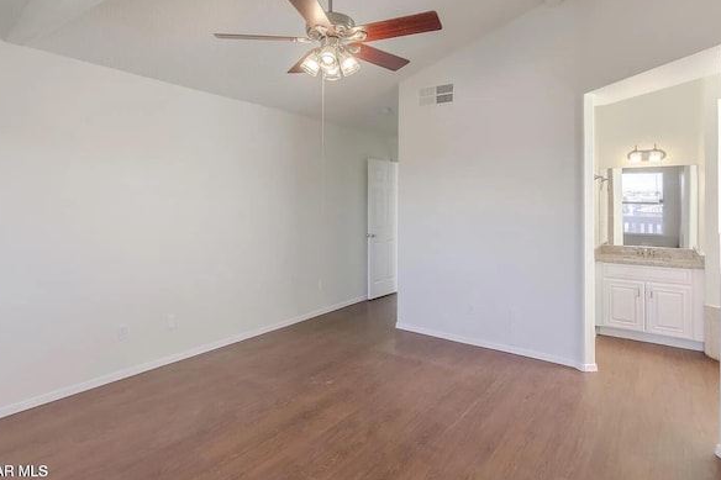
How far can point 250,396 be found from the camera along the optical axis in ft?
10.7

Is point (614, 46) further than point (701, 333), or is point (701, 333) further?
point (701, 333)

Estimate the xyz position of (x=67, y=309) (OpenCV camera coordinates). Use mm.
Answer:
(-2254, 529, 3214)

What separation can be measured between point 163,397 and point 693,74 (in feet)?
15.0

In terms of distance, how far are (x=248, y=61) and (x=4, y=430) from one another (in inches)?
128

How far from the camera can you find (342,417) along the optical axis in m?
2.92

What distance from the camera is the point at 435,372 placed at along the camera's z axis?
12.2ft

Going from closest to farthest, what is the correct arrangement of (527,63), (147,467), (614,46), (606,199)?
1. (147,467)
2. (614,46)
3. (527,63)
4. (606,199)

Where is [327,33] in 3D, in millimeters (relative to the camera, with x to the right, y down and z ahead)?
(-175, -1095, 2200)

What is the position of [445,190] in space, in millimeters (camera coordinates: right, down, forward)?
(914, -539, 4545)

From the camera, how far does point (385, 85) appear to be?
4782 millimetres

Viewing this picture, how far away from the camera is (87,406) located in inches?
121

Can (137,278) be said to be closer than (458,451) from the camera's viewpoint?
No

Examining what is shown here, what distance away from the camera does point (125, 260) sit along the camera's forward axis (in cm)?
356

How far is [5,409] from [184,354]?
4.53ft

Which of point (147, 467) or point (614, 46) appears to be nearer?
point (147, 467)

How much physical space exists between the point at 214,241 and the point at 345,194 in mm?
2224

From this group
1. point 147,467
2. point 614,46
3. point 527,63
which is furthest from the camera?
point 527,63

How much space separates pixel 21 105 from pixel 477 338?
4361 mm

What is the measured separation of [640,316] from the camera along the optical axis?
4.36m

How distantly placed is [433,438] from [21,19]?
3758 millimetres

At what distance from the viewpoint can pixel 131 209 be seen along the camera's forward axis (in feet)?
11.8

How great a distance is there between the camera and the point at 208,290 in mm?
4287
